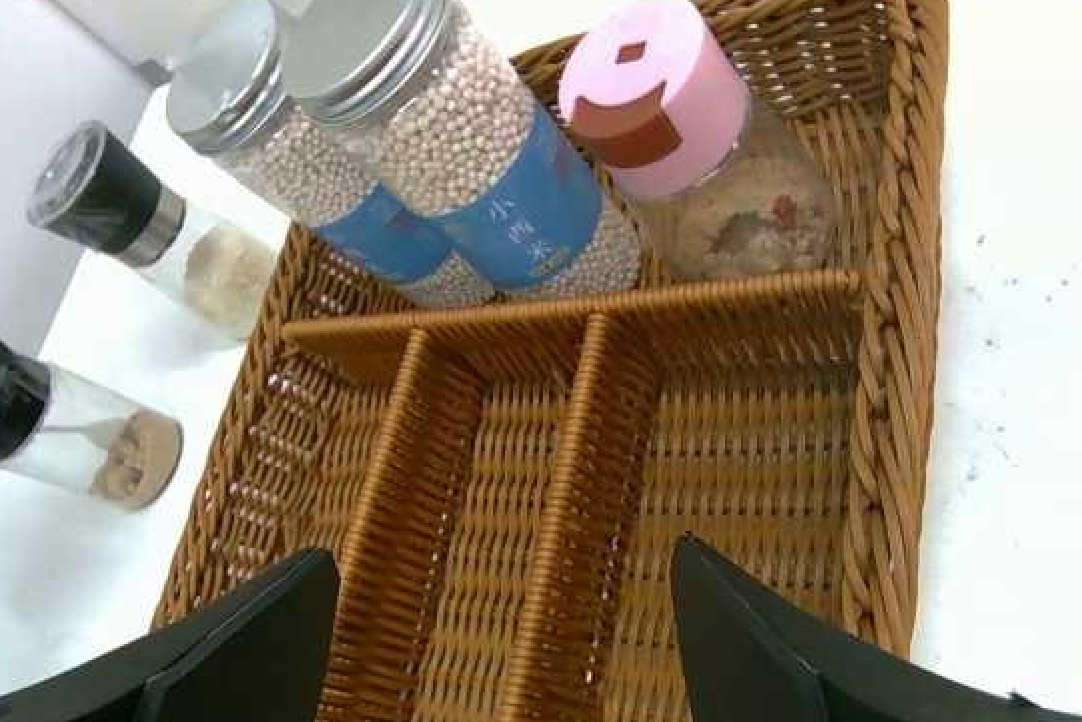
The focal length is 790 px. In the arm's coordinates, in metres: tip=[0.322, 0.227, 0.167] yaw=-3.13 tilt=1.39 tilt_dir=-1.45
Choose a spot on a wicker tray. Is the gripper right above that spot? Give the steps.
Wicker tray: pixel (499, 466)
Where the gripper would land: (751, 691)
Gap right in the picture ~ -0.090 m
Gap up in the picture ~ 0.102 m
Picture right, in the arm's axes = (cos(yaw), sin(yaw)) = (cos(-3.13), sin(-3.13)) = (-1.000, -0.012)
Picture up, in the arm's axes = (-sin(yaw), cos(yaw)) = (0.012, -1.000)
Move = gap right * picture right + gap up * picture up = -0.090 * (-1.000, -0.012) + 0.102 * (0.012, -1.000) = (0.091, -0.101) m
New position = tip + move = (0.322, 0.227) + (0.091, -0.101) = (0.413, 0.126) m
Length of the move = sqrt(0.091**2 + (-0.101)**2) = 0.136 m
Lined up (within 0.02 m)? 0.136 >= 0.02, so no
